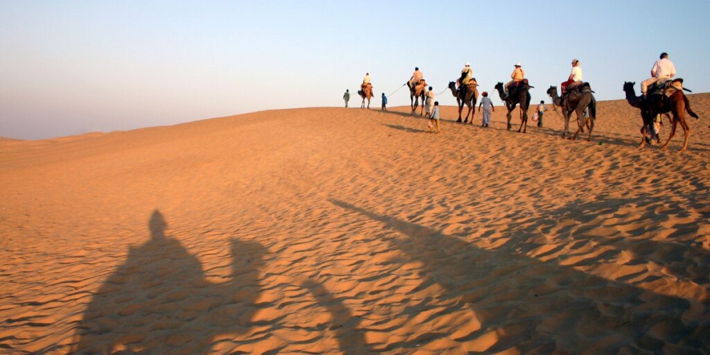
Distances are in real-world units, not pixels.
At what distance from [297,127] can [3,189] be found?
13.0 metres

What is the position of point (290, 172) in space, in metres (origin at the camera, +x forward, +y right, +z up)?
(14.82, -2.26, 0.18)

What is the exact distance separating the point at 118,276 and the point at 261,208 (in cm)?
453

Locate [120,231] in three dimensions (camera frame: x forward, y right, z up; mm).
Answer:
(9508, -5304, -1214)

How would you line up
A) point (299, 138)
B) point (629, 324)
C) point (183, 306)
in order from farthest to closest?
1. point (299, 138)
2. point (183, 306)
3. point (629, 324)

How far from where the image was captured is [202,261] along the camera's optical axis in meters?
6.60

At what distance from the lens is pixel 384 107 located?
29.5 meters

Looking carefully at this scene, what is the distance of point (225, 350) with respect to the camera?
3.87 metres

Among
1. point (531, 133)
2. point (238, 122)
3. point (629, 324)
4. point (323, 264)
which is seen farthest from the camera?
point (238, 122)

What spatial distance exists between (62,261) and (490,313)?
24.0 ft

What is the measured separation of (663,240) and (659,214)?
1.14 meters

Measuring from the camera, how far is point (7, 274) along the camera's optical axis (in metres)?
6.93

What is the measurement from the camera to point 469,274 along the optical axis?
4.94 metres

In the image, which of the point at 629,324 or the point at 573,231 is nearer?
the point at 629,324

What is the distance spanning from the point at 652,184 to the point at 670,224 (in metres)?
3.45

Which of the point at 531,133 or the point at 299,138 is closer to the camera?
the point at 531,133

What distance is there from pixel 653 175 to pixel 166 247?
32.7ft

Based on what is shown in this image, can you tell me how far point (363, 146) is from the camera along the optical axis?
695 inches

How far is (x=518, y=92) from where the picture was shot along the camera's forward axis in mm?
16578

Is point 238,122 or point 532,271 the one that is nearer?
point 532,271

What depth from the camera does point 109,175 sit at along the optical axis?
55.0ft

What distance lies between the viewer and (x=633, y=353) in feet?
10.1

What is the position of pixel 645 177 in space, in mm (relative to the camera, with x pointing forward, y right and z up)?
(8820, 6084, 7)
